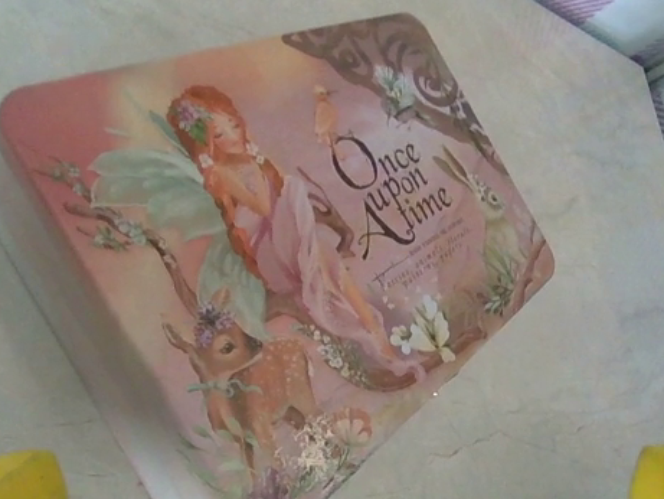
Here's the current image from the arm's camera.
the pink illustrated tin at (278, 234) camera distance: 22.9 cm.
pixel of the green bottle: Green bottle not found.
